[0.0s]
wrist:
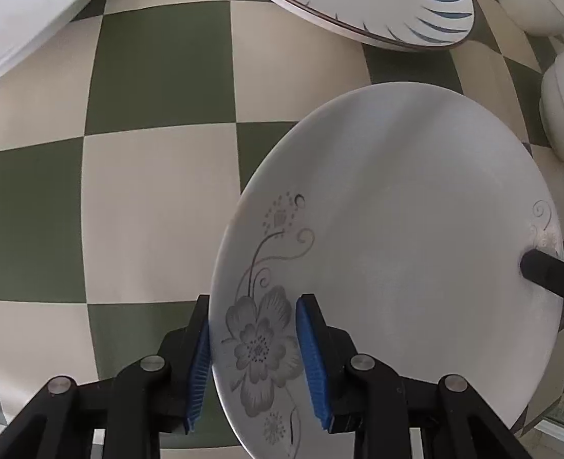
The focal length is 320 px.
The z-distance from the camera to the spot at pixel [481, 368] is 15.4 centimeters.
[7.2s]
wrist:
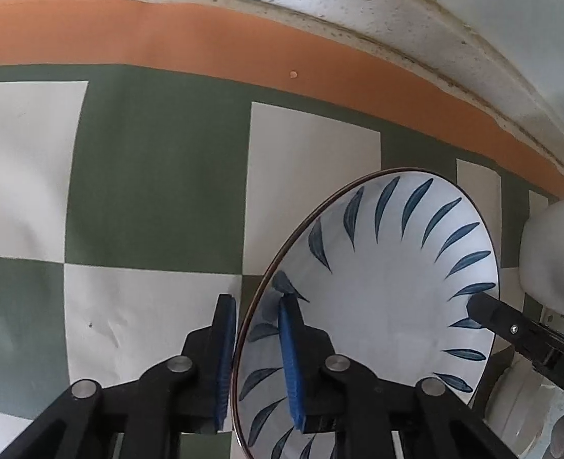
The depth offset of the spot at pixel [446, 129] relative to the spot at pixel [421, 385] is 12.3 centimeters.
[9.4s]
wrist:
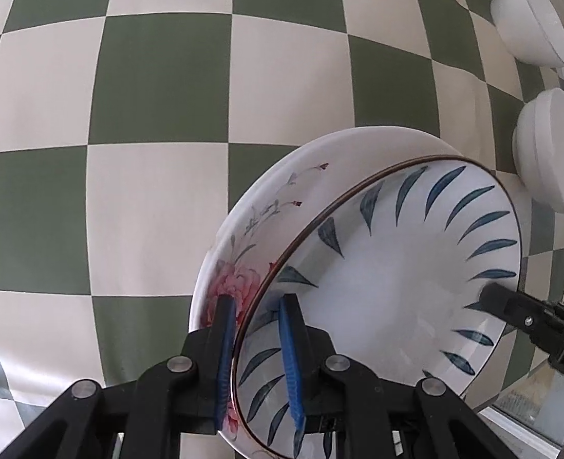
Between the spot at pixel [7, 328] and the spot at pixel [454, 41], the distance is 38.9 centimeters.
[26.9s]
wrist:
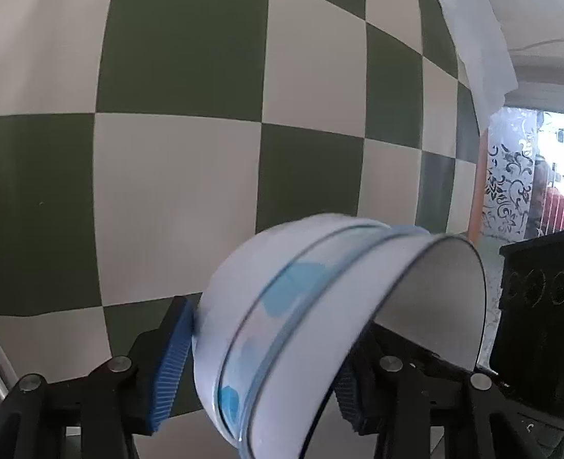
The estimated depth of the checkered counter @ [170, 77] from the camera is 11.2 centimeters.
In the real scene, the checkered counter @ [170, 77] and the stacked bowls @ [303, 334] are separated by 10.8 centimeters, point to point.
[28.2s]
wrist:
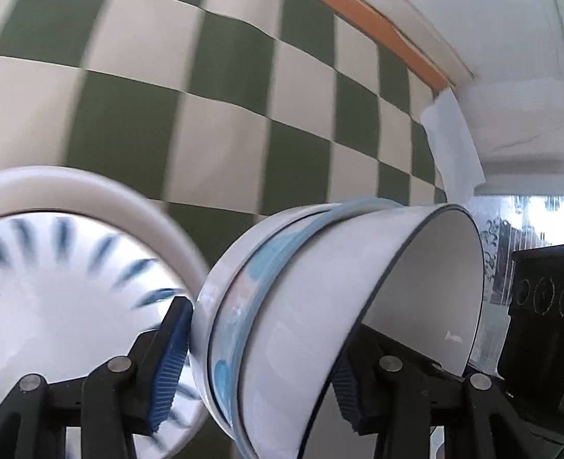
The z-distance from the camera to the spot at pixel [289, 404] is 6.9 centimeters.
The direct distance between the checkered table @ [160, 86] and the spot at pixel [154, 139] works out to 3.9 centimeters.
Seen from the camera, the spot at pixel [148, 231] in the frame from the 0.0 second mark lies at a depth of 13.7 centimeters.
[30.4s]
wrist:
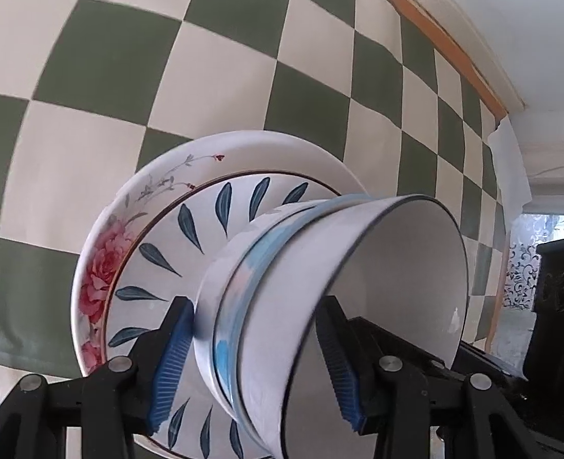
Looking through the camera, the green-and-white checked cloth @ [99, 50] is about 14.4 centimeters away.
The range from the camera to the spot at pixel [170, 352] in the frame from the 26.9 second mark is 8.5 centimeters.
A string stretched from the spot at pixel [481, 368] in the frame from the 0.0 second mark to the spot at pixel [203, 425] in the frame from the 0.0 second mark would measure 16.7 centimeters.
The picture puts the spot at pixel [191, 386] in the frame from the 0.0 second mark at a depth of 7.3 centimeters.
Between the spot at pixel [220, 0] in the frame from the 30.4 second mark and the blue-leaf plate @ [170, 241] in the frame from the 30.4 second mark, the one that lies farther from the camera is the spot at pixel [220, 0] in the frame from the 30.4 second mark.
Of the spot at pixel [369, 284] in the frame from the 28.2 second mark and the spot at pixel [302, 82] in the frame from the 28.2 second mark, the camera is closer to the spot at pixel [369, 284] in the frame from the 28.2 second mark.
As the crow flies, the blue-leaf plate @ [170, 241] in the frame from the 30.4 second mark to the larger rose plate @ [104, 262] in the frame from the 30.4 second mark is 3.5 centimeters.
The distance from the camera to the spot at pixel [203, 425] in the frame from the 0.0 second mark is 13.4 centimeters.
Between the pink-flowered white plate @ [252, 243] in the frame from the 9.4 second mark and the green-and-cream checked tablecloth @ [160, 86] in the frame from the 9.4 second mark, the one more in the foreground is the pink-flowered white plate.
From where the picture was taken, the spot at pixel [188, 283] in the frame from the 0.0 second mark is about 13.9 centimeters away.
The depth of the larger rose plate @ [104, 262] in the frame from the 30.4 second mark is 12.1 centimeters.
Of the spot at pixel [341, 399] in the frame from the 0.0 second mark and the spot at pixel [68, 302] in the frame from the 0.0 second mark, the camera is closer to the spot at pixel [341, 399] in the frame from the 0.0 second mark.
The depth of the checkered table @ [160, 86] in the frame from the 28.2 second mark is 19.2 centimeters.
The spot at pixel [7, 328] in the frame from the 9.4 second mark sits 12.7 centimeters from the camera.
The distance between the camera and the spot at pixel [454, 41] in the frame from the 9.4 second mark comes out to 20.4 centimeters.
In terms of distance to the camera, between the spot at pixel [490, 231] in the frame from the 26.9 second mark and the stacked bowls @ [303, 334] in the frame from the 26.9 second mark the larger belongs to the spot at pixel [490, 231] in the frame from the 26.9 second mark.
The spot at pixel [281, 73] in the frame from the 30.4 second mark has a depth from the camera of 21.3 centimeters.
